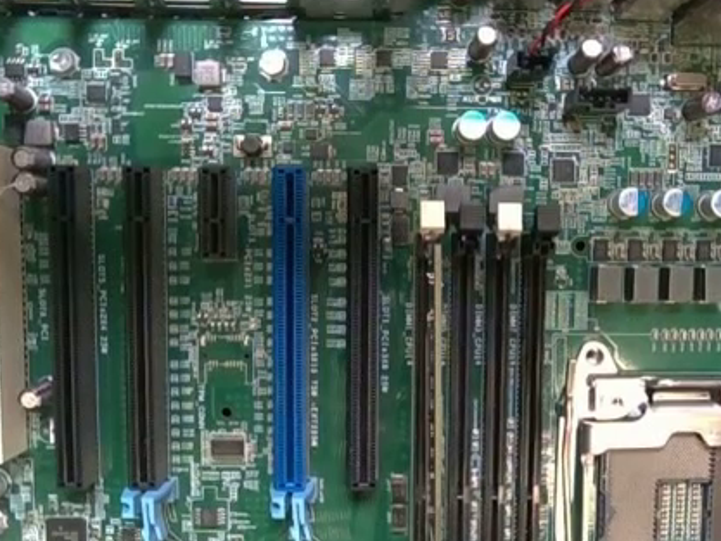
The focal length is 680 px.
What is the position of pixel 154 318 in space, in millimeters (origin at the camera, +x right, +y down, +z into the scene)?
(-59, 14, 198)

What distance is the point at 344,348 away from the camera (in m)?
0.199

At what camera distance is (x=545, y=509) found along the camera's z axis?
19.7 centimetres

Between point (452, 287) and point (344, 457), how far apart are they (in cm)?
5.9

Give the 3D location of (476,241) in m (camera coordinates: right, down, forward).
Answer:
(0.032, -0.008, 0.188)

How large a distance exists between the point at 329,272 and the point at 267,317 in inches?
0.88

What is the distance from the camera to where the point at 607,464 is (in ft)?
0.641

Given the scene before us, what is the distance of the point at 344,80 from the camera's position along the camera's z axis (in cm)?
19.9

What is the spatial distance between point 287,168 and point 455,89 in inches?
2.10

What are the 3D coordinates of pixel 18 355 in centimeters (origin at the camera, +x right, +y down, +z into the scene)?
(-9.7, 2.4, 19.4)

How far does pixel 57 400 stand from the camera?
0.194 m

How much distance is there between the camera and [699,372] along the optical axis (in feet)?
0.646

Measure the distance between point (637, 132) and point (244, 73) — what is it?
0.115 metres

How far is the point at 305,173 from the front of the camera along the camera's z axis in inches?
7.67

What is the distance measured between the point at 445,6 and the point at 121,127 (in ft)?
0.324

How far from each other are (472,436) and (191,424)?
0.083m

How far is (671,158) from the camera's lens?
197 millimetres

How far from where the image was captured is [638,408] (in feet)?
0.639
